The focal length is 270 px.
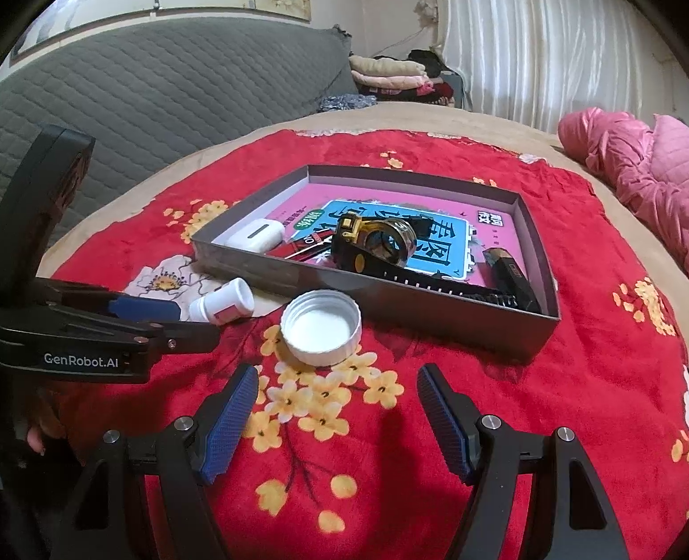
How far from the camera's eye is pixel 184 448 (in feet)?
0.19

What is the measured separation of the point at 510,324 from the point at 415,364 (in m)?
0.06

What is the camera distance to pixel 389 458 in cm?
11.5

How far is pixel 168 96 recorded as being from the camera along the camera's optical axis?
0.56m

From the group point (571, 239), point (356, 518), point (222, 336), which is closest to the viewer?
point (356, 518)

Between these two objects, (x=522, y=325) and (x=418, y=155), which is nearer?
(x=522, y=325)

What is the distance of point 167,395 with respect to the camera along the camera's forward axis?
5.64 inches

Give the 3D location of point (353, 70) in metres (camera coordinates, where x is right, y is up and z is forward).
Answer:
(0.065, 1.449, 1.486)

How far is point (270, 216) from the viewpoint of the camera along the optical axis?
1.034ft

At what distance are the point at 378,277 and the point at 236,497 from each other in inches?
6.32

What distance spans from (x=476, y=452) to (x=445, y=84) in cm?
262.8

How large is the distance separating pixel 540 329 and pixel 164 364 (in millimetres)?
253

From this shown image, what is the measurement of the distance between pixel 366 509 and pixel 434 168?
45.4 cm

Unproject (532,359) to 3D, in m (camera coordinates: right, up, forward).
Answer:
(0.127, -0.052, 0.148)

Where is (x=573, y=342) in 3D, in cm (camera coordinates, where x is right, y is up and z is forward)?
(17.7, -4.5, 15.3)

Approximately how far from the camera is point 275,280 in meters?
0.20

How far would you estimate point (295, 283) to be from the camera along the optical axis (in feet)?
0.64

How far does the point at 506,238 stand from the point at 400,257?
0.15 metres

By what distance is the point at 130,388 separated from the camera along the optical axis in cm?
14.1

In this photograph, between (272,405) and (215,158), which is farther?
(215,158)

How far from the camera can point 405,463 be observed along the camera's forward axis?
0.11 m

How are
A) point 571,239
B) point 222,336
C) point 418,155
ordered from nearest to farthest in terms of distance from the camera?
point 222,336
point 571,239
point 418,155

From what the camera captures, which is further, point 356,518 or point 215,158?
point 215,158
